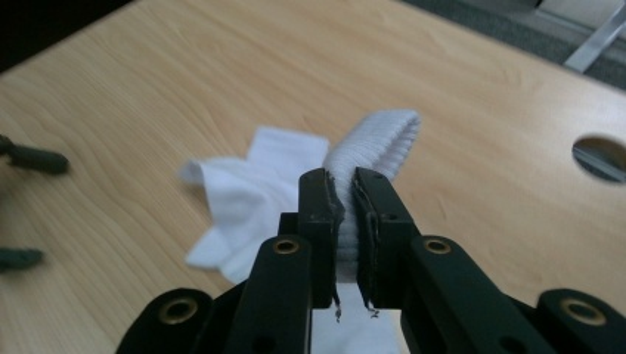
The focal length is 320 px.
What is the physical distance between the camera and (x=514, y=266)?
0.226 metres

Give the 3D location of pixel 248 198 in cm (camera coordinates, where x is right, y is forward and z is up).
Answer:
(-4.9, 24.9, -1.7)

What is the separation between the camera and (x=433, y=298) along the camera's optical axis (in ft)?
0.193

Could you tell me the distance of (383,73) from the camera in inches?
12.92

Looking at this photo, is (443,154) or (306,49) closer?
(443,154)

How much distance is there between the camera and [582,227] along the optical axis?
0.774 feet

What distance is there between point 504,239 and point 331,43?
25.8cm

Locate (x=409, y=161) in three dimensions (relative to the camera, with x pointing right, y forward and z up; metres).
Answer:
(0.083, 0.275, 0.013)

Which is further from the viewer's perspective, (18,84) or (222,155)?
(18,84)

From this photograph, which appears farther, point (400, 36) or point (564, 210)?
point (400, 36)

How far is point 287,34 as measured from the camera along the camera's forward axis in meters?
0.368

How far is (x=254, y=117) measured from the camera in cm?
31.1

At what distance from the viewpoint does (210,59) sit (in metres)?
0.356

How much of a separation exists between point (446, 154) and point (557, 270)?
115mm

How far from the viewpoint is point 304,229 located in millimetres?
76

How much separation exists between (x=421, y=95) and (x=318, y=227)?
27.2 centimetres

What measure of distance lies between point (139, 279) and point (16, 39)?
49.1 cm

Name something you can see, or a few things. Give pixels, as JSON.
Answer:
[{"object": "cuff", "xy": [380, 140]}]
